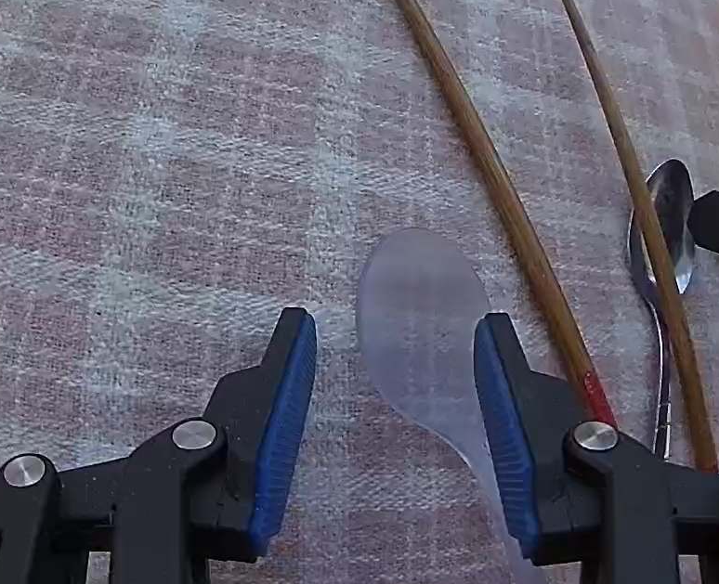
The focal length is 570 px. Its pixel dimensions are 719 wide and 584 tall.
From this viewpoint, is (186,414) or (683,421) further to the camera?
(683,421)

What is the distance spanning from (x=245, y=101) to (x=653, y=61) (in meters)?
0.177

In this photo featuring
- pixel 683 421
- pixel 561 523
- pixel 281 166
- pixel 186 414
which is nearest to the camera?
pixel 561 523

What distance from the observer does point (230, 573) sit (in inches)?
4.60

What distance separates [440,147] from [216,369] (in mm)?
88

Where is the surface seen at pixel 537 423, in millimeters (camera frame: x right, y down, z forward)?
(28, 22, 86)

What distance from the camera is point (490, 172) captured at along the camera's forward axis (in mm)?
160

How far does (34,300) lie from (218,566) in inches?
2.83

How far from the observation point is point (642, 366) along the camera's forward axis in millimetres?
167

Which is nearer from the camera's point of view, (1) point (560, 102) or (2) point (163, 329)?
(2) point (163, 329)

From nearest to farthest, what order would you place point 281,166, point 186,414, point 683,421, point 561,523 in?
1. point 561,523
2. point 186,414
3. point 281,166
4. point 683,421

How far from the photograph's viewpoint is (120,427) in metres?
0.116

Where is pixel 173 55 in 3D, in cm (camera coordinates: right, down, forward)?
(-5.1, -6.2, 13.9)

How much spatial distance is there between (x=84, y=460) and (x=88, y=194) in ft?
0.202

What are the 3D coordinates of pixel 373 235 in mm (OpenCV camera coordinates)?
(4, -15, 147)

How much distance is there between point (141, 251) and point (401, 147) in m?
0.076

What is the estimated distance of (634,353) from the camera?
167 mm

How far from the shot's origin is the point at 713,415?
173mm

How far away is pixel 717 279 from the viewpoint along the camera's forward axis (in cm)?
18.9

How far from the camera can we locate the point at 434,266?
15.1 centimetres

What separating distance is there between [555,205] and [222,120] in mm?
103

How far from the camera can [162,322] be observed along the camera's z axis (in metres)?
0.125

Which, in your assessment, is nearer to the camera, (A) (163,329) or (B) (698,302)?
(A) (163,329)
